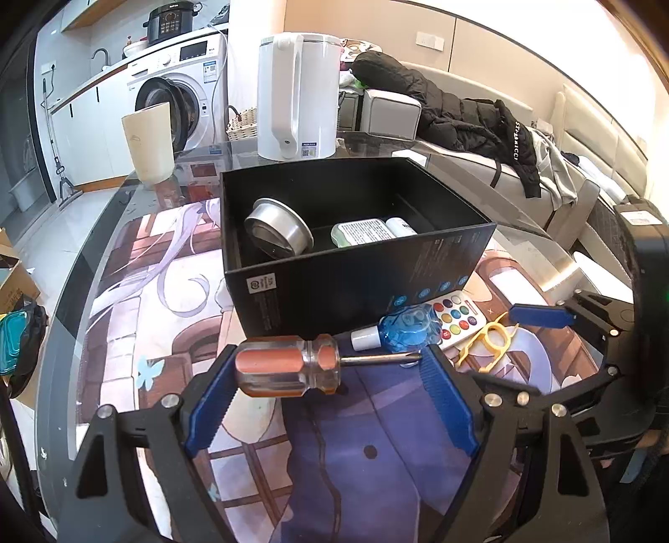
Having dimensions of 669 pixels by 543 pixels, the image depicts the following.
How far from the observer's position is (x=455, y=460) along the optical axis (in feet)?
0.356

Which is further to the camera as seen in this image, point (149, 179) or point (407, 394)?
point (149, 179)

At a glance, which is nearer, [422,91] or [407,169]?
[407,169]

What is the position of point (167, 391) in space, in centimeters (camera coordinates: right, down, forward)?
(-10.3, 7.1, 12.4)

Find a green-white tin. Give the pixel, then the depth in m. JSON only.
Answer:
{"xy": [364, 232], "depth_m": 0.216}

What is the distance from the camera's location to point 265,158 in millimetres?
394

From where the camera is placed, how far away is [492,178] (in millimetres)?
868

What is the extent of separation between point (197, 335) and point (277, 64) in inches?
12.52

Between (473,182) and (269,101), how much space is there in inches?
15.21

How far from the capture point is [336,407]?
0.437 feet

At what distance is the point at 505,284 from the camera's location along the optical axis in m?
0.216

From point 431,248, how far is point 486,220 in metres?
0.063

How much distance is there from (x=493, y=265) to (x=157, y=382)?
314 mm

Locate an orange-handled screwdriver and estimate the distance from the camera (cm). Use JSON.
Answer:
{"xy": [293, 366], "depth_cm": 9.8}

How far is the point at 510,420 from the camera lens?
55mm

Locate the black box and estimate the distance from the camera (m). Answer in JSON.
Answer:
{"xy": [364, 267], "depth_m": 0.128}

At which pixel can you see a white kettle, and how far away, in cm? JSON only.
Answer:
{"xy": [297, 88], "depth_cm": 28.7}

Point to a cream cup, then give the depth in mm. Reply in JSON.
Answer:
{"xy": [149, 142], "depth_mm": 272}

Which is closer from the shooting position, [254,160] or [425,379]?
[425,379]

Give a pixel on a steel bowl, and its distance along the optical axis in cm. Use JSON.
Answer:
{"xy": [278, 230], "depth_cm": 16.8}

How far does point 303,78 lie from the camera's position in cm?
29.2

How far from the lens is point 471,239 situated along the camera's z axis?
15.1 cm

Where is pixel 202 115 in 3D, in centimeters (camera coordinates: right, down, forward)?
(-62.2, -76.9, 92.4)
